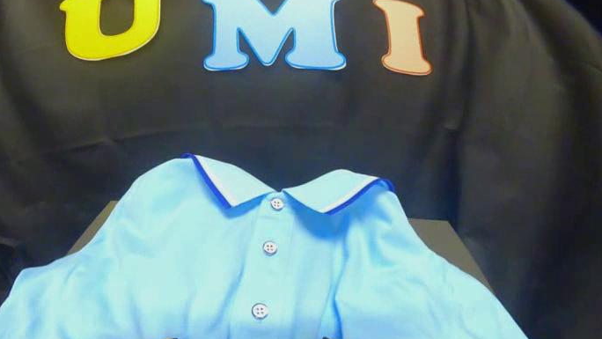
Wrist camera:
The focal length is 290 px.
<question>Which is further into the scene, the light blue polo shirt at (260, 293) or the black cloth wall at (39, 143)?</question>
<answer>the black cloth wall</answer>
